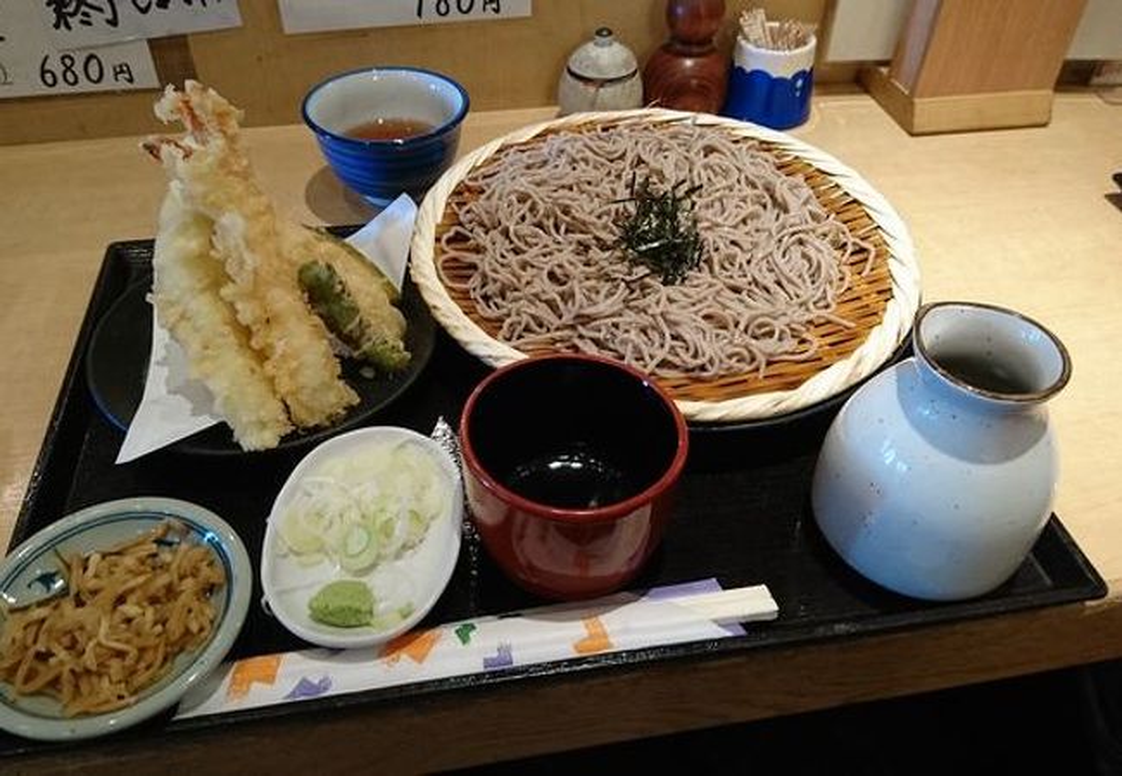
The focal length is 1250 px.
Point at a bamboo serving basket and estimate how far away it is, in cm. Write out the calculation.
Position in the image: (729, 392)
Endpoints: (415, 233), (919, 302)
Span in pixels = √((919 − 415)² + (302 − 233)²) = 509 px
Physical span ≈ 20.8 cm
Depth = focal length × physical span ÷ span in pixels = 1250 × 20.8 ÷ 509 = 51.1 cm
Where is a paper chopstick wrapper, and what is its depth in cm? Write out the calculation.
Position in the image: (487, 647)
Endpoints: (182, 704), (772, 600)
Span in pixels = √((772 − 182)² + (704 − 600)²) = 599 px
Physical span ≈ 20.1 cm
Depth = focal length × physical span ÷ span in pixels = 1250 × 20.1 ÷ 599 = 41.9 cm
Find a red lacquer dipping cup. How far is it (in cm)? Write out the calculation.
Position in the image: (570, 471)
Endpoints: (567, 356), (575, 597)
Span in pixels = √((575 − 567)² + (597 − 356)²) = 241 px
Physical span ≈ 8.5 cm
Depth = focal length × physical span ÷ span in pixels = 1250 × 8.5 ÷ 241 = 44.1 cm
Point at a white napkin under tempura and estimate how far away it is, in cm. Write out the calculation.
Position in the image: (192, 399)
Endpoints: (116, 461), (413, 216)
Span in pixels = √((413 − 116)² + (461 − 216)²) = 385 px
Physical span ≈ 14.6 cm
Depth = focal length × physical span ÷ span in pixels = 1250 × 14.6 ÷ 385 = 47.4 cm
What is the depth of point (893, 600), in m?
0.44
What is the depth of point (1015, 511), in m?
0.40
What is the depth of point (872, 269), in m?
0.54
